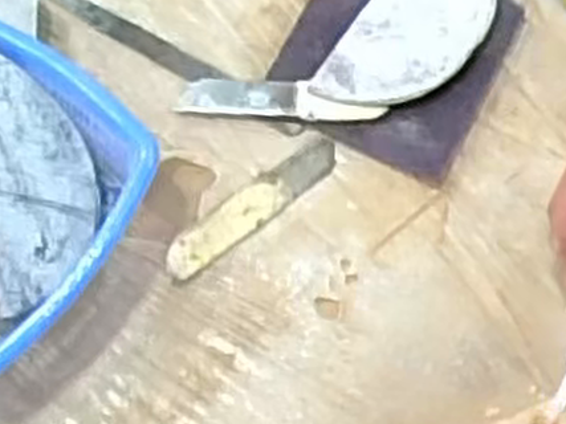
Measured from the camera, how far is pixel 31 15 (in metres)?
0.538

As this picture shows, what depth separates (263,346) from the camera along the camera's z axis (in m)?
0.498

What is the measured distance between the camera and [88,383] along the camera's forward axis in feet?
1.628

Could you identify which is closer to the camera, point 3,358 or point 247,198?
point 3,358

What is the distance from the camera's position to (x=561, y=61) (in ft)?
1.755

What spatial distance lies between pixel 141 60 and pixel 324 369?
182 millimetres

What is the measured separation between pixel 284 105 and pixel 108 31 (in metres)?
0.101

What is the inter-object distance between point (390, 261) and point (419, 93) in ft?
0.272

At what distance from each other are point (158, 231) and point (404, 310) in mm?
125

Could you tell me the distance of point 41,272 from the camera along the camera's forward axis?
47.9 cm

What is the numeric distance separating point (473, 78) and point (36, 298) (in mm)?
234

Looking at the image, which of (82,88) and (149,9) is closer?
(82,88)

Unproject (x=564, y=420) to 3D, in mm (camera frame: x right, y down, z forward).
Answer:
(123, 91, 452)

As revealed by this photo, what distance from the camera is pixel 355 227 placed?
512 mm

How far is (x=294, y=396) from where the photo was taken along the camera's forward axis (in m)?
0.489

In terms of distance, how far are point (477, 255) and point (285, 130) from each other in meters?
0.112

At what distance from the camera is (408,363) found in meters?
0.491

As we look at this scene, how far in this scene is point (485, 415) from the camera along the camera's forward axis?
47.8cm

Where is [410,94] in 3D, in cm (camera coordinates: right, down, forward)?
(6.2, -5.6, 51.7)

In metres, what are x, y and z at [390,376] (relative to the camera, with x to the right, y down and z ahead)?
(0.050, 0.077, 0.490)
